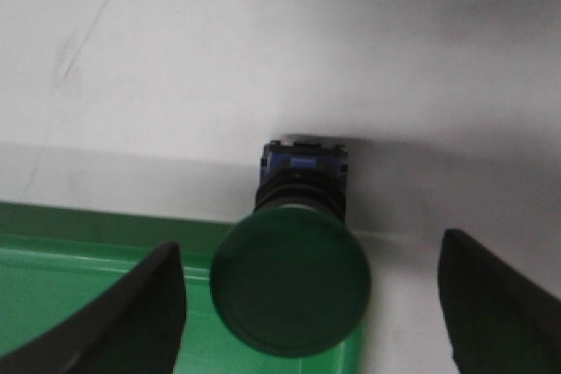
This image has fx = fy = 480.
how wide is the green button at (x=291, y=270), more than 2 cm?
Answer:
Yep
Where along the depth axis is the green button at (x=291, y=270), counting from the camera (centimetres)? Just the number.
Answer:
11.3
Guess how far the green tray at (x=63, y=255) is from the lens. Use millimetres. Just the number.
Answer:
167
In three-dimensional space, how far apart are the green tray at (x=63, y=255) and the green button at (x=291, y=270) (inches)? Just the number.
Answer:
3.8
